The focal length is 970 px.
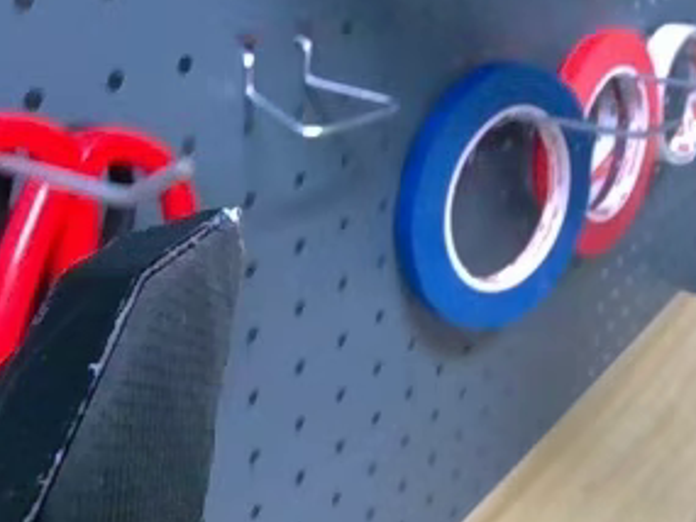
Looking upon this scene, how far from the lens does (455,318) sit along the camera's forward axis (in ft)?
1.39

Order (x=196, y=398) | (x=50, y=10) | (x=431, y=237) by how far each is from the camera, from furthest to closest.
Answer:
(x=431, y=237)
(x=50, y=10)
(x=196, y=398)

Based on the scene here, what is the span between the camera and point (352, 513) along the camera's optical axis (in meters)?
0.42

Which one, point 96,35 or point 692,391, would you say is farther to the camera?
point 692,391

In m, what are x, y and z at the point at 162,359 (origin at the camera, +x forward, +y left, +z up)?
(0.083, 0.015, -0.008)

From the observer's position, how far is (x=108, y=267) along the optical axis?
84 mm

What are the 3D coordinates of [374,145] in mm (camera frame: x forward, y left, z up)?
(352, -10, 43)

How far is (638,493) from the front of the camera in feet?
1.65

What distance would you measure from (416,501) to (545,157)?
0.566 ft

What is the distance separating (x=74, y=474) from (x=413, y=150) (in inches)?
12.10

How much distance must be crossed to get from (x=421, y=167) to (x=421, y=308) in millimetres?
78

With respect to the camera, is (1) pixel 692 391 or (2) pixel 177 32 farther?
(1) pixel 692 391

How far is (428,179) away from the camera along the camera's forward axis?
14.49 inches

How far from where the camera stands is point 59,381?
7.2 centimetres

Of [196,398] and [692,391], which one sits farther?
[692,391]

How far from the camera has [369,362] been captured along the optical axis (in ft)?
1.31

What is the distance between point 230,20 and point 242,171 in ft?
0.16

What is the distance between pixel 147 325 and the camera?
80mm

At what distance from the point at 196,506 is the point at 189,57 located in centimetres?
20.5

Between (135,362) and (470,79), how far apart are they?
1.048ft

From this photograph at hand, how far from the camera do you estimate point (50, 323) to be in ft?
0.26

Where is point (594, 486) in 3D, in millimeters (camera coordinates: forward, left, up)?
(506, -129, -117)

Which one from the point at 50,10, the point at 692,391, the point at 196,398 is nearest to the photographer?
the point at 196,398
